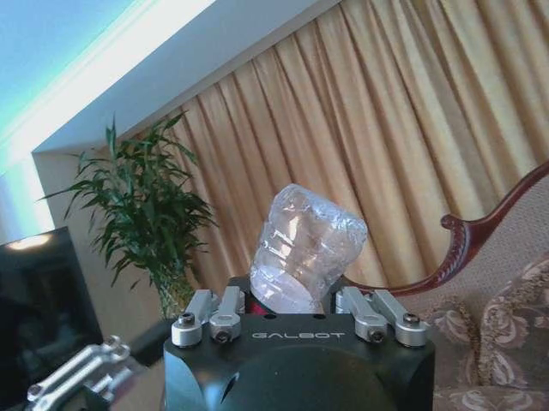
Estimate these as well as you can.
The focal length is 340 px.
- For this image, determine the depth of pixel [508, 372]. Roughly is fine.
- roughly 111 centimeters
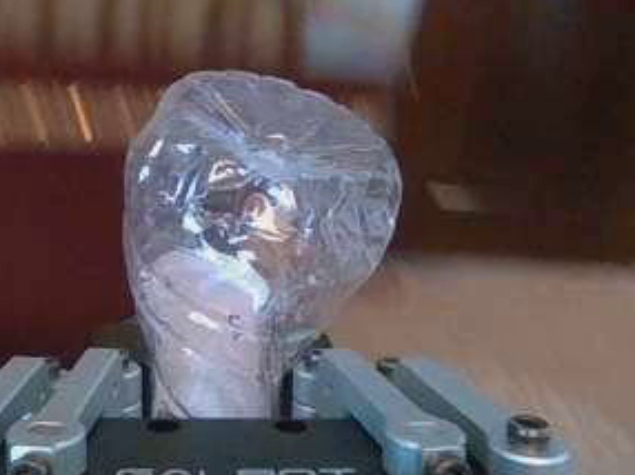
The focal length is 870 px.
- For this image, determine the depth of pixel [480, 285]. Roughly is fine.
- roughly 220 centimeters
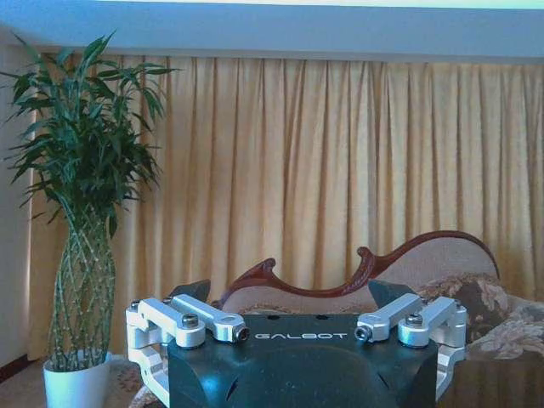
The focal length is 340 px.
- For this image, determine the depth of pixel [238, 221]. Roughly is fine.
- roughly 254 centimeters
